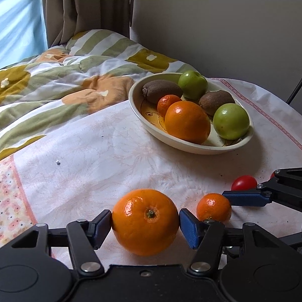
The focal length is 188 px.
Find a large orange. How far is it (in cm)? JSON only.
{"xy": [145, 221], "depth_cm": 13.6}
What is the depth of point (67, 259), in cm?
15.5
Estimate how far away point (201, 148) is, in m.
0.208
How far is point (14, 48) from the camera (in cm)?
82.2
